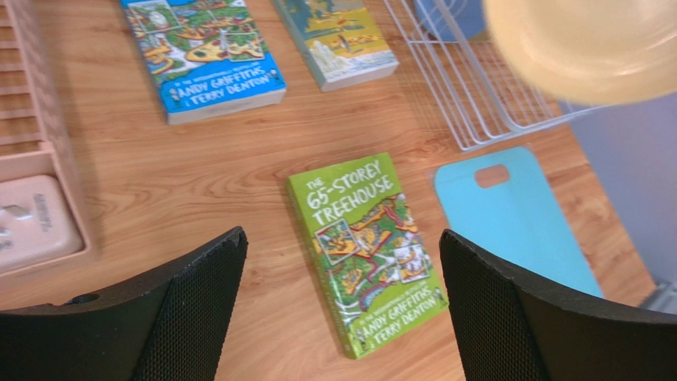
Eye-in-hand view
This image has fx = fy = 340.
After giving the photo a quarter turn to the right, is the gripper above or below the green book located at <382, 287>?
Above
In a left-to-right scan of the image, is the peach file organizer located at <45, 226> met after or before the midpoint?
Before
